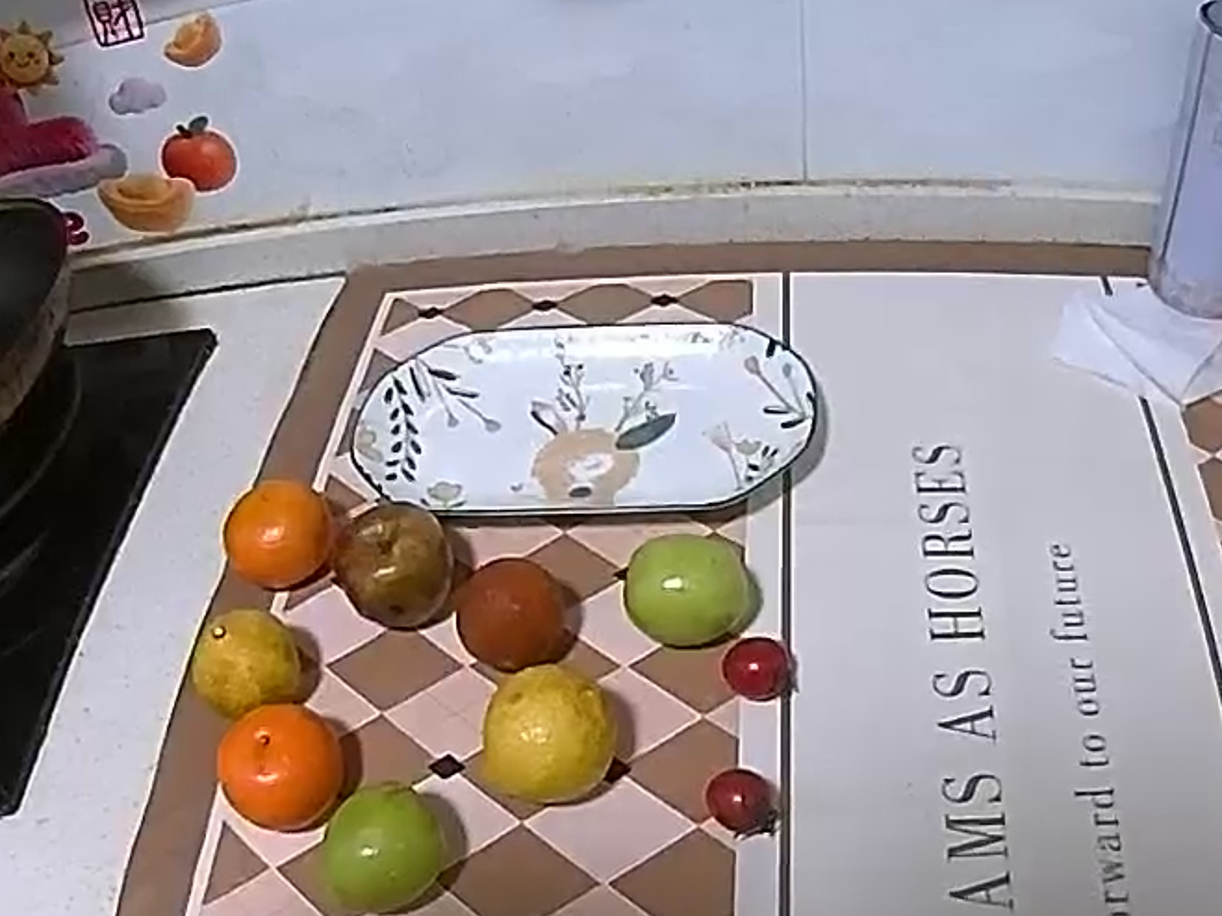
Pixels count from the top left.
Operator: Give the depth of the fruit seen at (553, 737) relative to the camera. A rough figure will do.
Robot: The depth of the fruit seen at (553, 737) is 51 centimeters.
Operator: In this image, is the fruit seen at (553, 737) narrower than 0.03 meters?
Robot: No.
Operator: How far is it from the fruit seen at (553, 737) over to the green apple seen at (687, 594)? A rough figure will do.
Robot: The 3D distance between the fruit seen at (553, 737) and the green apple seen at (687, 594) comes to 11 centimeters.
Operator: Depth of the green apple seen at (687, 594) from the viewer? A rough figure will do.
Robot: The green apple seen at (687, 594) lies at roughly 57 centimeters from the camera.
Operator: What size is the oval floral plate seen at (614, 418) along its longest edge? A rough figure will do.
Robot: Along its longest axis, the oval floral plate seen at (614, 418) measures 28 centimeters.
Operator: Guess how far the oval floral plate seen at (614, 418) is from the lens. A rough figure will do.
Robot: Along the camera's viewing axis, the oval floral plate seen at (614, 418) is 69 centimeters out.
